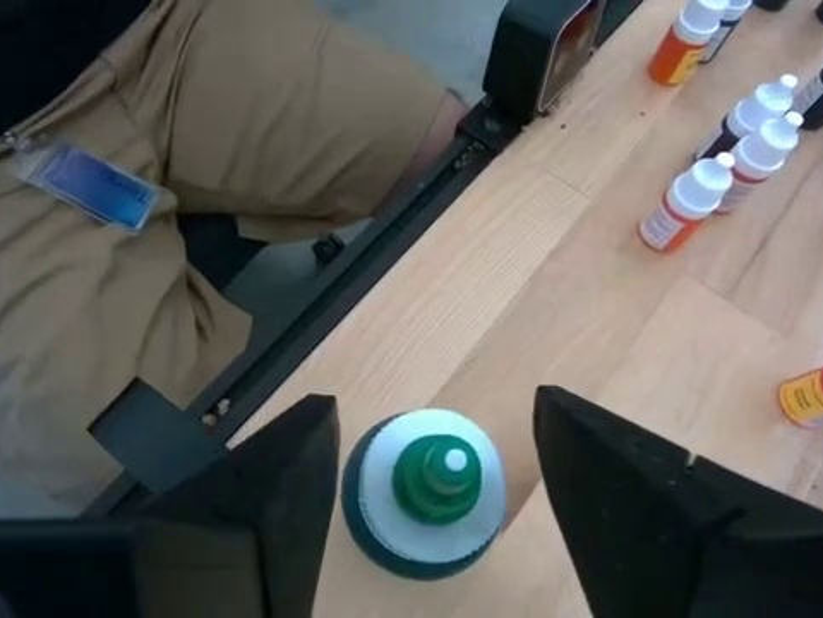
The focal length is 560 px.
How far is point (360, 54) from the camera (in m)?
0.552
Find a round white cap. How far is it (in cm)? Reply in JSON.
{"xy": [768, 102], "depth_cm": 21.2}
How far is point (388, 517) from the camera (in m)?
0.098
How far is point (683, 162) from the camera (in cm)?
25.1
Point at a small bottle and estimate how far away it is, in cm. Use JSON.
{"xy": [700, 186], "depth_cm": 20.0}
